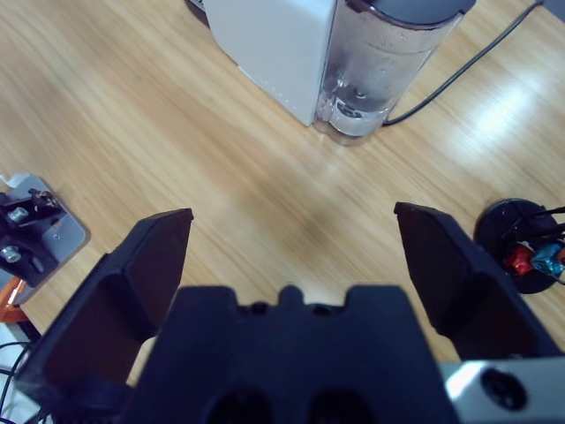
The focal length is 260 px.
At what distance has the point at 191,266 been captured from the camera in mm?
291

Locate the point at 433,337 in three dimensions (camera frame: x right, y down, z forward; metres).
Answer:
(0.156, 0.123, 0.284)

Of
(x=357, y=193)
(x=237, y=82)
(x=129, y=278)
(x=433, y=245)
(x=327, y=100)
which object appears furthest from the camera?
(x=237, y=82)

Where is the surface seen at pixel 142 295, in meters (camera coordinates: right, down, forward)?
(-0.046, 0.022, 0.082)

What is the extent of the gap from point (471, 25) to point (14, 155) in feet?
2.083

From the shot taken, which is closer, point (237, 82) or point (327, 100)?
point (327, 100)

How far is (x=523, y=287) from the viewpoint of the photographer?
0.288 metres

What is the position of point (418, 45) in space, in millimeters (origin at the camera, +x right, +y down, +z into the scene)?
(88, -122, 177)

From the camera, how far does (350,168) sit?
12.60 inches

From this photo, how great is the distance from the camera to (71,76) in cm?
33.4

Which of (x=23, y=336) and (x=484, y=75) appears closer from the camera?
(x=23, y=336)

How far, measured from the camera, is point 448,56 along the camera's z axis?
0.353 m

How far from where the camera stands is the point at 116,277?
0.241ft

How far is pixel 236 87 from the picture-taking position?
13.26 inches

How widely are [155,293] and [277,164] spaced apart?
0.818 feet

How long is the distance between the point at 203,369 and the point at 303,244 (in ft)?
0.842

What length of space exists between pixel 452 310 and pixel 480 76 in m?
0.405

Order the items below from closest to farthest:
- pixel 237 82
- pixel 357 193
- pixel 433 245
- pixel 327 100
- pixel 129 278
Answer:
pixel 129 278, pixel 433 245, pixel 327 100, pixel 357 193, pixel 237 82

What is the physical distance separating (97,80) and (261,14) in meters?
0.245

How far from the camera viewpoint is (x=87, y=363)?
63 mm

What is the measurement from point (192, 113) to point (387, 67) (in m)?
0.237

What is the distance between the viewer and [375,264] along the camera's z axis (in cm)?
29.8

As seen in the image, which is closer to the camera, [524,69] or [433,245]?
[433,245]
